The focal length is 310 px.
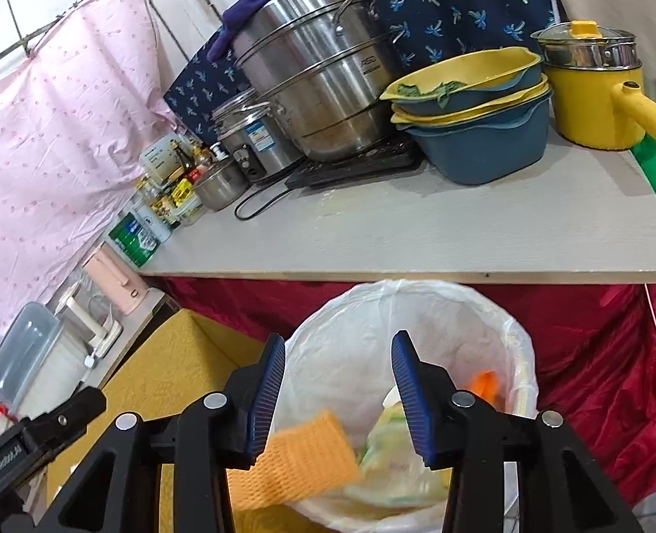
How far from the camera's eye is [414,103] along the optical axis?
1.014 feet

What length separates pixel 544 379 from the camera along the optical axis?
0.523m

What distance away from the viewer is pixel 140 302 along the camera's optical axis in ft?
3.013

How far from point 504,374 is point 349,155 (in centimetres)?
43.1

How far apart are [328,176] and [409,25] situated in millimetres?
489

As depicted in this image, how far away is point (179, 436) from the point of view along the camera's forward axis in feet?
0.204

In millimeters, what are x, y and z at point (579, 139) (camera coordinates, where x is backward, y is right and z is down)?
(-300, 355, -180)

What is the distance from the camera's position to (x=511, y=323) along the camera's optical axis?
0.712ft

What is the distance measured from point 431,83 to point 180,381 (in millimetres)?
629

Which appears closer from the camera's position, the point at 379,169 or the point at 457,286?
the point at 457,286

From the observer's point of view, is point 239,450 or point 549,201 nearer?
point 239,450

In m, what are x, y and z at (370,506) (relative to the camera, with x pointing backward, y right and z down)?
(-0.189, 0.032, 0.191)

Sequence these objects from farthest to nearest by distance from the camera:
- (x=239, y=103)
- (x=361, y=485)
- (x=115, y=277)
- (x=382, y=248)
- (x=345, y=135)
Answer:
1. (x=115, y=277)
2. (x=239, y=103)
3. (x=345, y=135)
4. (x=382, y=248)
5. (x=361, y=485)

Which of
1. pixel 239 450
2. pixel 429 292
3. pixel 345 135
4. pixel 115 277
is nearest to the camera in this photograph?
pixel 239 450

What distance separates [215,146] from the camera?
115.2cm

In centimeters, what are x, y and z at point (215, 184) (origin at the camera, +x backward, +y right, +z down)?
(-86.5, -33.9, -24.5)

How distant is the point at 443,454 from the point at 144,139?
4.807ft

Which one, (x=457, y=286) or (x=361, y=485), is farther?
(x=457, y=286)

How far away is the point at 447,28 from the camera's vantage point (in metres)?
0.548

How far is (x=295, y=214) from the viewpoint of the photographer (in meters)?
0.580

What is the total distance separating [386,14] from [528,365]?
0.811 meters

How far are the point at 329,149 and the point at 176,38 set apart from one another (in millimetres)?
1093

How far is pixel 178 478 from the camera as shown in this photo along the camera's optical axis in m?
0.050
